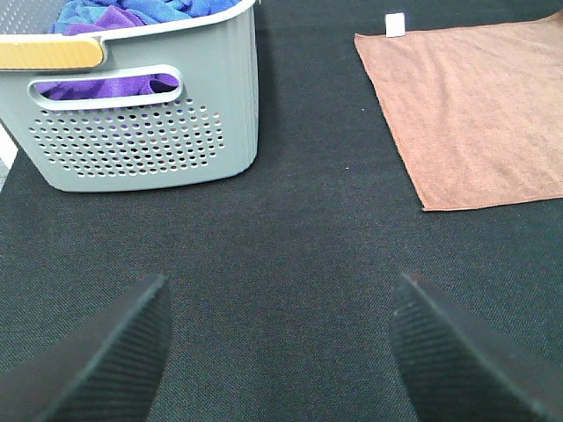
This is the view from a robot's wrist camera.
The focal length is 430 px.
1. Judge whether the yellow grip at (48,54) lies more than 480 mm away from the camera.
no
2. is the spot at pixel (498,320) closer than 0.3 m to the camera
no
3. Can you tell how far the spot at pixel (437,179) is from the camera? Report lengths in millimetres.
473 mm
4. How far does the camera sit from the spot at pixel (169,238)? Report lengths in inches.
17.0 in
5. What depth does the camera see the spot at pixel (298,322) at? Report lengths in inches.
14.6 in
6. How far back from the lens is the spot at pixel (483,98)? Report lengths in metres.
0.561 m
